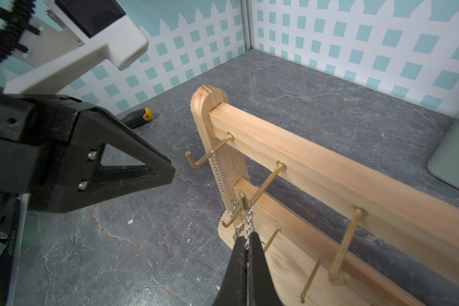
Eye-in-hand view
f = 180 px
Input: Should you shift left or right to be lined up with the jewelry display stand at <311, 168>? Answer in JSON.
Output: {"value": "right"}
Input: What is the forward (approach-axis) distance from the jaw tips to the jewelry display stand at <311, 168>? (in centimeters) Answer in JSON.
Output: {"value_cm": 1.3}
